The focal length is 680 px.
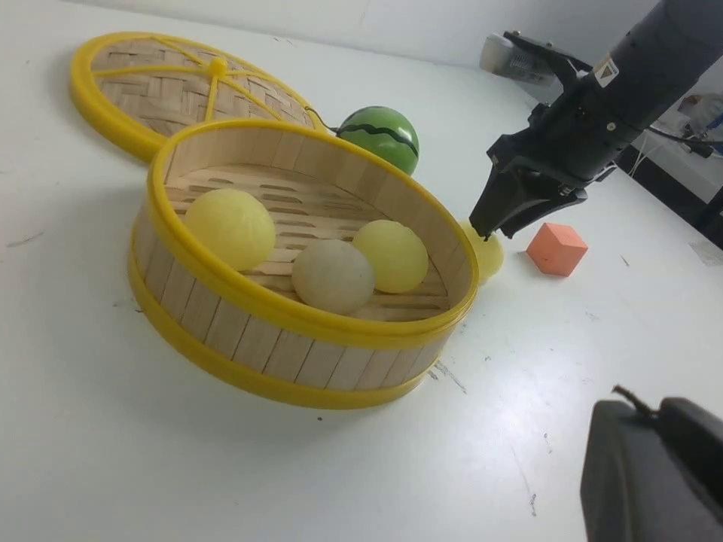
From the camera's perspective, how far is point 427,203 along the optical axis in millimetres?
517

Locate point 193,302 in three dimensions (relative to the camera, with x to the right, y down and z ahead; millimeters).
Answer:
(-90, 17, 368)

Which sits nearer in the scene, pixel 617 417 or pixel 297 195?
pixel 617 417

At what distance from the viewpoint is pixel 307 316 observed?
35.4 centimetres

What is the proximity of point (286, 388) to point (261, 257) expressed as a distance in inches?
3.30

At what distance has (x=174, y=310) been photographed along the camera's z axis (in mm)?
379

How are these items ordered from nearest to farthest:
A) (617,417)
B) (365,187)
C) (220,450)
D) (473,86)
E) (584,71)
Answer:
(617,417), (220,450), (584,71), (365,187), (473,86)

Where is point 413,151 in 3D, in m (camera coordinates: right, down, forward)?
(0.045, -0.103, 0.587)

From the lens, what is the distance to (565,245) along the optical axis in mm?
623

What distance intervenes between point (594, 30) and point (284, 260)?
1.007 metres

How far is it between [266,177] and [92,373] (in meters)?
0.215

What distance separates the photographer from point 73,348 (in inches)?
14.11

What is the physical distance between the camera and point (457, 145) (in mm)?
825

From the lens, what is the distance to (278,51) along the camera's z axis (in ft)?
2.705

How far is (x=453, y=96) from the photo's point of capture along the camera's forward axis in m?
0.971

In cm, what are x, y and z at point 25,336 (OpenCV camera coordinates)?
(-17.1, 3.4, 35.3)

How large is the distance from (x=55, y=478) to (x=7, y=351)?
3.05 inches

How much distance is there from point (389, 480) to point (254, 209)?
178 millimetres

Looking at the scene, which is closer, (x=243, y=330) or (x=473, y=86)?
(x=243, y=330)

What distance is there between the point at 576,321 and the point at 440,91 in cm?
48.3

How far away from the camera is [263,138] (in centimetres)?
50.7

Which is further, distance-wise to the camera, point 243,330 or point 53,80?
point 53,80

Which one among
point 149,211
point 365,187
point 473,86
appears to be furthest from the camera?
point 473,86
